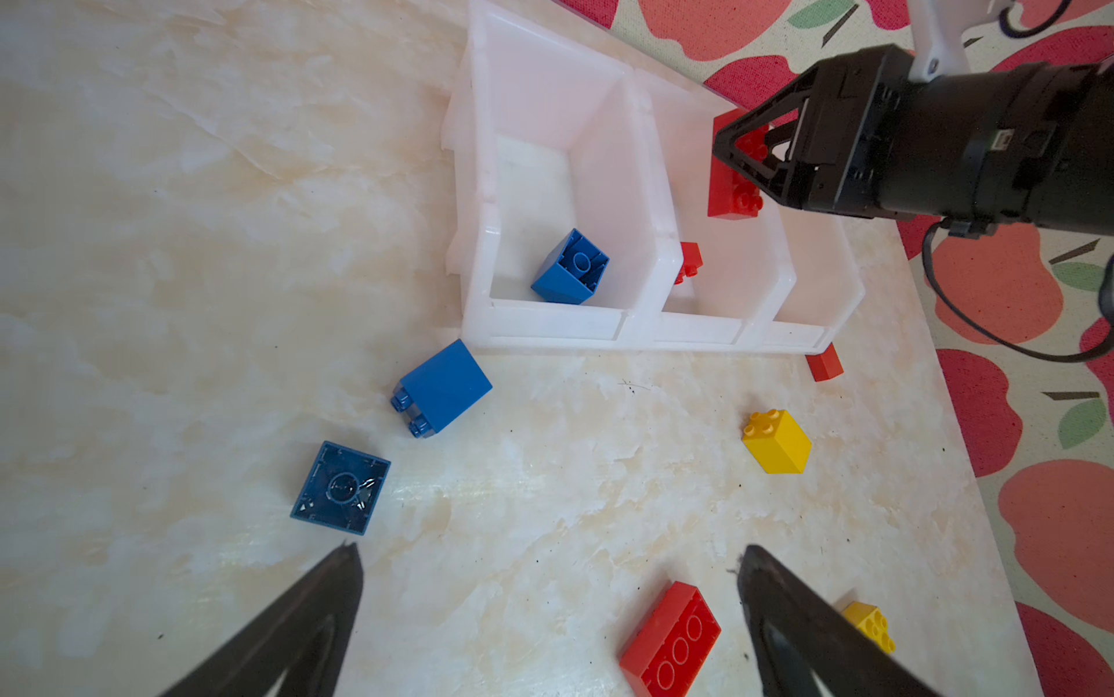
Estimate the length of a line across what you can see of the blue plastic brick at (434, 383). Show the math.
Real span ≈ 3.1 cm
Edges: (421, 365), (457, 416)
Apparent span = √((457 − 421)² + (416 − 365)²) = 62 px
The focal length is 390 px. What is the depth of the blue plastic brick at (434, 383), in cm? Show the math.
Distance = focal length × real span / apparent span = 390 × 3.1 / 62 = 19.5 cm
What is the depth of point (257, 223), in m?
0.213
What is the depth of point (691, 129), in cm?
32.5
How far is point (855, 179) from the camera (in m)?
0.191
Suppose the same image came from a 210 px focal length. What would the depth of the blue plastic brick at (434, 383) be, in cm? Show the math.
Distance = focal length × real span / apparent span = 210 × 3.1 / 62 = 10.5 cm
